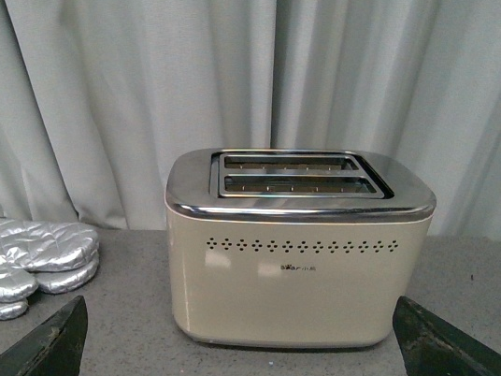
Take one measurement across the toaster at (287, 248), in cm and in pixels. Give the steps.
Actual size ≈ 23.1 cm
Endpoints: (169, 246), (419, 251)
Apparent size = √((419 - 169)² + (251 - 246)²) = 250 px
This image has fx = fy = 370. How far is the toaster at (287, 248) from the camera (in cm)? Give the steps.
Distance = focal length × actual size / apparent size = 370 × 23.1 / 250 = 34.2 cm
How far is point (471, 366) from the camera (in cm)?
7.3
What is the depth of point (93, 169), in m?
0.56
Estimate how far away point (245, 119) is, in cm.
54.5
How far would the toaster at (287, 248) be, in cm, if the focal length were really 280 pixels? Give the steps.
Distance = focal length × actual size / apparent size = 280 × 23.1 / 250 = 25.9 cm
